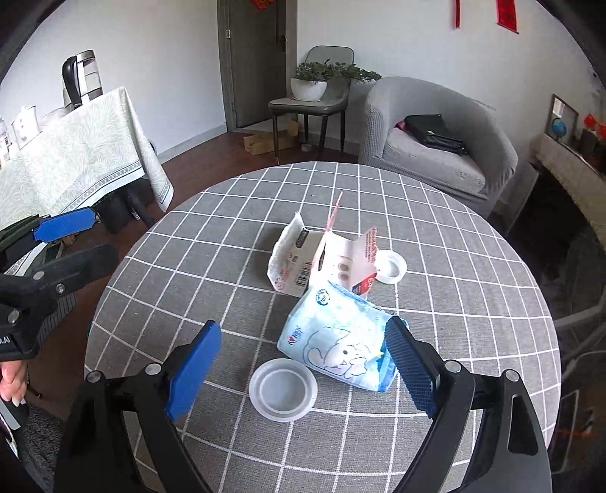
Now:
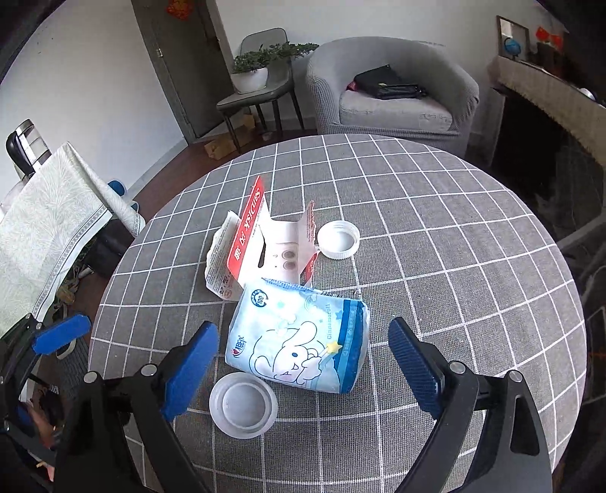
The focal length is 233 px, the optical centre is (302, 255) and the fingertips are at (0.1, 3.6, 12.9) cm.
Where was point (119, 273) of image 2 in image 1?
[156, 233]
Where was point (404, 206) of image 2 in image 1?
[440, 254]
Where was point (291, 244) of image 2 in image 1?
[346, 258]
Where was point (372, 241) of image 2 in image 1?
[413, 275]
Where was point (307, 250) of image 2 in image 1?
[364, 268]
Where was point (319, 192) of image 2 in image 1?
[373, 221]
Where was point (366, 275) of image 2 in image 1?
[404, 301]
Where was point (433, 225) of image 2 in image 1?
[460, 276]
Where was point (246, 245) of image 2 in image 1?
[315, 249]
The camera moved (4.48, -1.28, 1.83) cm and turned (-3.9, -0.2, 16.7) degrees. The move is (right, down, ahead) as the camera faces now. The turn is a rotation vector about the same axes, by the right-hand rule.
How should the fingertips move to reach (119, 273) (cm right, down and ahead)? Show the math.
Match in image 1: (156, 233)
Lens distortion: too large to triangulate
Estimated depth ≈ 20.8 cm
Right of the camera ≈ -21.1 cm
Down from the camera ≈ 2.1 cm
From the fingertips = (right, down, depth) - fingertips = (-21.1, 2.1, 20.8) - (0.1, 3.6, 12.9) = (-21.2, -1.5, 7.9) cm
Between the fingers? no
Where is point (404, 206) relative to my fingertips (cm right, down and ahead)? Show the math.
Match in image 1: (440, 254)
Lens distortion: too large to triangulate
Estimated depth ≈ 18.7 cm
Right of the camera ≈ 8.9 cm
Down from the camera ≈ -4.3 cm
From the fingertips = (right, down, depth) - fingertips = (8.9, -4.3, 18.7) - (0.1, 3.6, 12.9) = (8.8, -7.9, 5.8) cm
Between the fingers? no
